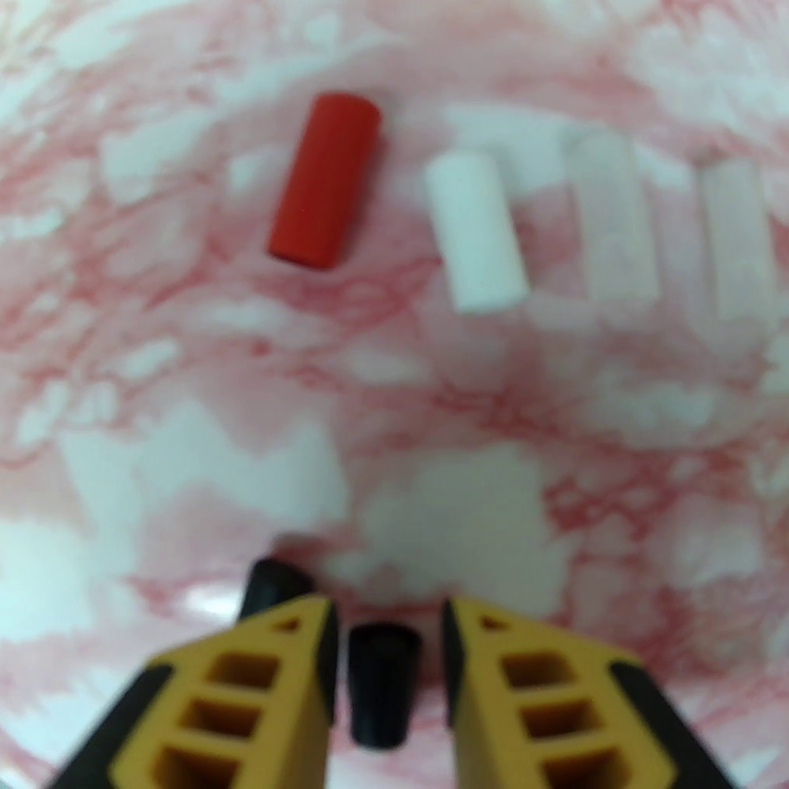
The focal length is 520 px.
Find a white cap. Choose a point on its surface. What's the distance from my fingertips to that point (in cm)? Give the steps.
Where the fingertips would meet: at (403, 627), depth: about 9.0 cm
White cap: at (468, 205), depth: about 9.5 cm
Forward = object depth - fingertip depth = 9.5 - 9.0 = 0.5 cm
Right of the fingertips: about 1.3 cm
Down from the fingertips: about -8.1 cm
Total distance = sqrt(forward^2 + right^2 + down^2) = sqrt(0.5^2 + 1.3^2 + (-8.1)^2) = 8.2 cm
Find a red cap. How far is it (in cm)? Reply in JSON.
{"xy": [324, 188], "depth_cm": 10.0}
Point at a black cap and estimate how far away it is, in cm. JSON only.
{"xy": [385, 653], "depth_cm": 9.8}
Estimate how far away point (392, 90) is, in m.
0.112
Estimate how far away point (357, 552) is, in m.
0.110
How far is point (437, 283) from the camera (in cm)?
10.9
